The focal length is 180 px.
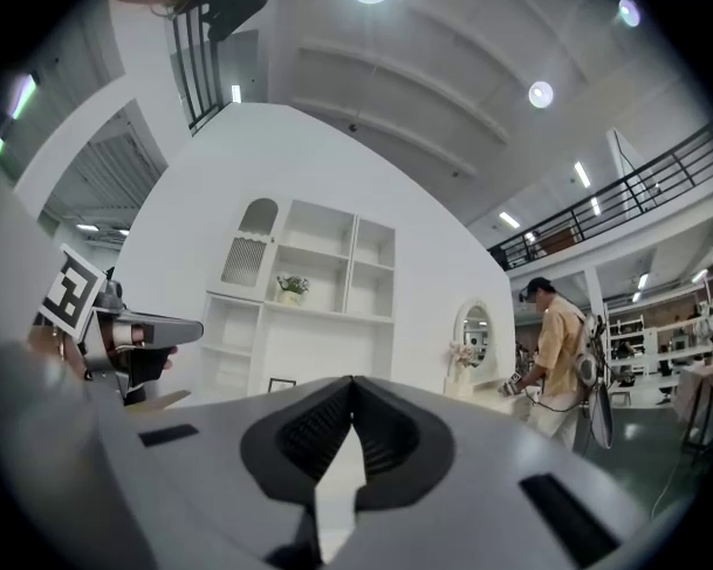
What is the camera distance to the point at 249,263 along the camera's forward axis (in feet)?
2.62

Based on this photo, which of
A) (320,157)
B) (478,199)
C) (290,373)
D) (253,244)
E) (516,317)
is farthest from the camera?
(478,199)

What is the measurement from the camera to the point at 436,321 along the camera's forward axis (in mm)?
1349

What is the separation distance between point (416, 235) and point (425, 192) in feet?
2.27

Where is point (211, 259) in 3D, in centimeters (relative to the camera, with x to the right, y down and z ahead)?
(-88.8, -16.4, 89.7)

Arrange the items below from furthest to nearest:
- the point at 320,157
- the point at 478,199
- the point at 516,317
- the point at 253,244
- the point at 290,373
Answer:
the point at 478,199
the point at 516,317
the point at 320,157
the point at 290,373
the point at 253,244

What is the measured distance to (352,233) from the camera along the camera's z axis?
102.7 centimetres

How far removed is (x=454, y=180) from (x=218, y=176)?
5.80 metres

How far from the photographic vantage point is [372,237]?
4.113 ft

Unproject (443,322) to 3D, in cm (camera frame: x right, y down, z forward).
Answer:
(72.3, 31.0, 137.0)

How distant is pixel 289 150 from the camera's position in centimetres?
133.3

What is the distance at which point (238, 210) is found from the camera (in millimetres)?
837

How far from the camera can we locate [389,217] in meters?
1.47

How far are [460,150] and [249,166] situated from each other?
5.36 metres

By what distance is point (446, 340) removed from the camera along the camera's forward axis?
52.76 inches

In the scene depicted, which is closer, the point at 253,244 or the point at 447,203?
the point at 253,244

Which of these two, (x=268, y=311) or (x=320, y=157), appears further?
(x=320, y=157)

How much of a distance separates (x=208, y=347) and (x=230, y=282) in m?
0.33

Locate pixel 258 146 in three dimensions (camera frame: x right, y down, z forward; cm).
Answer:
(-87.1, -124.1, 122.7)

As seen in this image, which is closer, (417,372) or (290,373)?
(290,373)

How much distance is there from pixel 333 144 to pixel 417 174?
3755 mm

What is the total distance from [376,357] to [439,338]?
1.980 feet

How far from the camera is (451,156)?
4.04 meters
